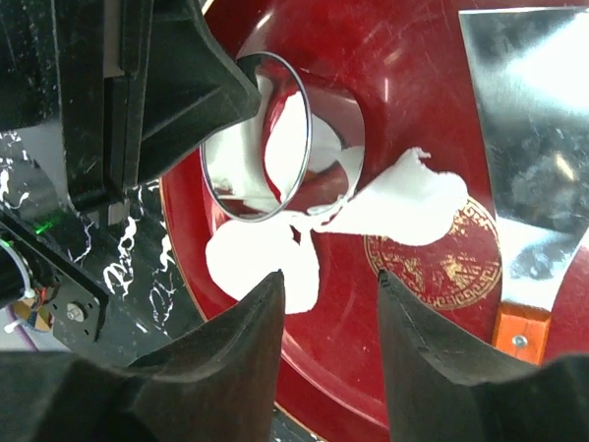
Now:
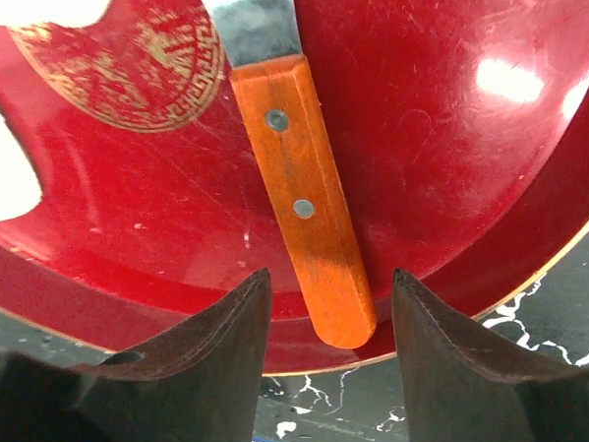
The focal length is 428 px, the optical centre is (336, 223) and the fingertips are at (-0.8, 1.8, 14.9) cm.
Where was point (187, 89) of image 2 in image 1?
[457, 294]
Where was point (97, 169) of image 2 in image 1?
[361, 308]
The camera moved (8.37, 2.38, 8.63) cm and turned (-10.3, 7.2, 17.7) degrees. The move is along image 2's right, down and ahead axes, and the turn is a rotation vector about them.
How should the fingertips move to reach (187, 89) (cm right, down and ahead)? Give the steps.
In image 1: (457, 294)
Lens distortion: small
Without the rotation = (457, 294) rotated by (10.3, -7.2, -17.7) degrees = (404, 186)
Shift in x = 404 - 187 = 217 px
Pixels from centre = 404 - 336 = 68 px
Depth = (focal length * move right - pixels from centre * move ahead) / shift = (428 * 8.37 - 68 * 8.63) / 217 = (3582.36 - 586.84) / 217 = 2995.52 / 217 = 13.8 cm
Right of the camera = (x - centre x) * depth / focal length = (187 - 336) * 13.8 / 428 = -4.8 cm
Down from the camera = (y - centre y) * depth / focal length = (89 - 223) * 13.8 / 428 = -4.3 cm
Offset = (right, down, depth) - fingertips = (-4.8, -4.3, 13.8) - (-0.8, 1.8, 14.9) = (-4.0, -6.1, -1.1) cm
Between the fingers? no
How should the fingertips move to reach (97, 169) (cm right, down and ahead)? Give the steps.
In image 1: (361, 308)
Lens distortion: small
Without the rotation = (361, 308) rotated by (10.3, -7.2, -17.7) degrees = (320, 228)
Shift in x = 320 - 97 = 223 px
Pixels from centre = 320 - 336 = -16 px
Depth = (focal length * move right - pixels from centre * move ahead) / shift = (428 * 8.37 - (-16) * 8.63) / 223 = (3582.36 - (-138.08)) / 223 = 3720.44 / 223 = 16.7 cm
Right of the camera = (x - centre x) * depth / focal length = (97 - 336) * 16.7 / 428 = -9.3 cm
Down from the camera = (y - centre y) * depth / focal length = (169 - 223) * 16.7 / 428 = -2.1 cm
Offset = (right, down, depth) - fingertips = (-9.3, -2.1, 16.7) - (-0.8, 1.8, 14.9) = (-8.5, -3.9, 1.8) cm
Between the fingers? no
